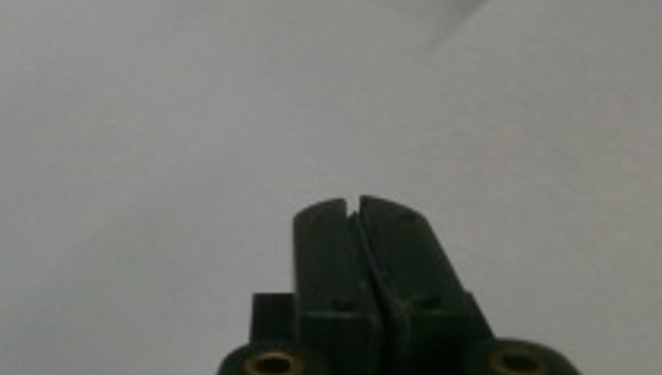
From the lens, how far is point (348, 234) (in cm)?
10.4

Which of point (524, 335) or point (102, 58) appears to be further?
point (102, 58)

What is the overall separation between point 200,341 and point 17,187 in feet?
0.23

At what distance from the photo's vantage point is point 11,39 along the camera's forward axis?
22.0 cm

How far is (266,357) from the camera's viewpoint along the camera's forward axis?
7.4cm

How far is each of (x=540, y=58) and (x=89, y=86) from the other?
15.4 centimetres

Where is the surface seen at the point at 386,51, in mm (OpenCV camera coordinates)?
(18, -46, 240)

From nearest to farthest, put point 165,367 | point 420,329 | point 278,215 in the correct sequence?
point 420,329 < point 165,367 < point 278,215

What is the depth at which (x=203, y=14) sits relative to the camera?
238mm

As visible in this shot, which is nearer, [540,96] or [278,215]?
[278,215]

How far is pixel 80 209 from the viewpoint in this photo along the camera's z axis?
0.631 feet

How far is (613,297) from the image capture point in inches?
7.97

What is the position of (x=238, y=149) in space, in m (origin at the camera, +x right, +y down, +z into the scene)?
(-0.029, -0.012, 0.211)

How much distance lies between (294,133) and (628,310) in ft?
0.36

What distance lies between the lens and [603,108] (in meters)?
0.24

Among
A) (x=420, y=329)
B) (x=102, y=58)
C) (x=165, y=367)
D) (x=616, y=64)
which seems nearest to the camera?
(x=420, y=329)

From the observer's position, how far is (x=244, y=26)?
0.24 meters

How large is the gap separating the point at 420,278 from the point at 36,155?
0.496 feet

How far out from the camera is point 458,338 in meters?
0.08

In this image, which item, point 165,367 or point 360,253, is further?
point 165,367

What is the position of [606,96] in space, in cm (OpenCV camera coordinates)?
(9.4, -3.1, 24.3)

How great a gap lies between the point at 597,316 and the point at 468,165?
5.8cm

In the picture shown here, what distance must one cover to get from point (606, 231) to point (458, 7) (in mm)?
97
